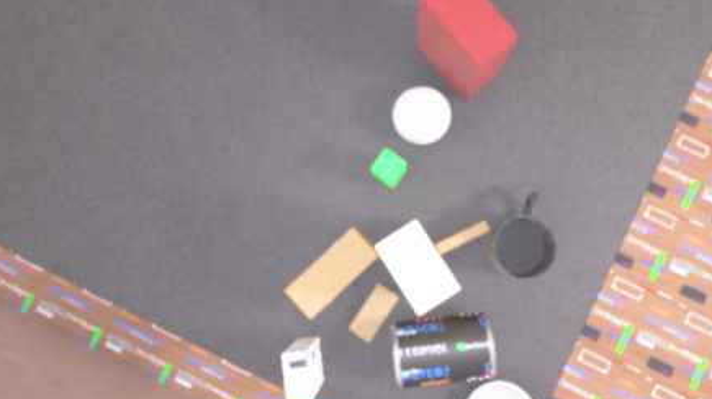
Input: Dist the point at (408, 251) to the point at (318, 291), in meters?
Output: about 0.14 m
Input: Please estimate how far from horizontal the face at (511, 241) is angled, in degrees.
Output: about 0°
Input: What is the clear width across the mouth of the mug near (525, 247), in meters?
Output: about 0.07 m
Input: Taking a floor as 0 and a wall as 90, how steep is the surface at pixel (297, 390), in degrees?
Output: about 0°
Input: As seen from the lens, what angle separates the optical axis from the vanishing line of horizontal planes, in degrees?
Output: about 85°
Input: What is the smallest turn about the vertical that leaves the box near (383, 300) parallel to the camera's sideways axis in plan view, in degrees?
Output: about 56°
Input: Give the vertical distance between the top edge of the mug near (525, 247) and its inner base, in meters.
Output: about 0.06 m
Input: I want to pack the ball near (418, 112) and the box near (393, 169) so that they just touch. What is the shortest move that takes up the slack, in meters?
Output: about 0.03 m
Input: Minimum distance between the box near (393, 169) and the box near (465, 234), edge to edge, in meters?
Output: about 0.08 m
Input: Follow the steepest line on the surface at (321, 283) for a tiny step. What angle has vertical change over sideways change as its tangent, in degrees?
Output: about 0°
